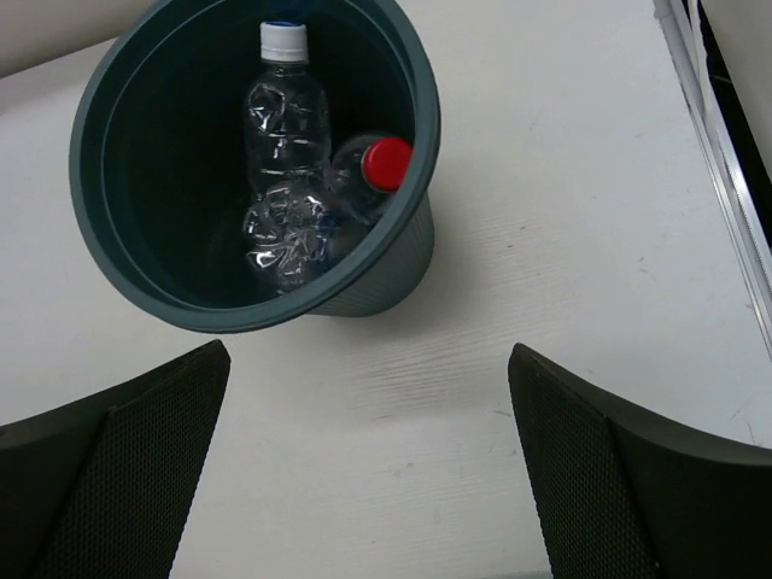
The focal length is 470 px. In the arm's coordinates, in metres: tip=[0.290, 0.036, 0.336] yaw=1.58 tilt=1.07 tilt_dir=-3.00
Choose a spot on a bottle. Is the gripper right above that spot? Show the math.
Bottle: at (285, 103)
Where the gripper would land: (459, 369)
Error right in the picture ≈ -0.099 m
Error up in the picture ≈ 0.177 m
Picture right, in the arm's axes = (cos(yaw), sin(yaw)) = (cos(1.58), sin(1.58)) = (-0.009, 1.000)
Picture up, in the arm's axes = (-sin(yaw), cos(yaw)) = (-1.000, -0.009)
Move = error right × picture right + error up × picture up = -0.099 × (-0.009, 1.000) + 0.177 × (-1.000, -0.009) = (-0.176, -0.101) m
New position = tip + move = (0.290, 0.036) + (-0.176, -0.101) = (0.114, -0.065) m
Length of the move = √((-0.176)² + (-0.101)²) = 0.203 m
Lined up (within 0.02 m)? 0.203 ≥ 0.02, so no
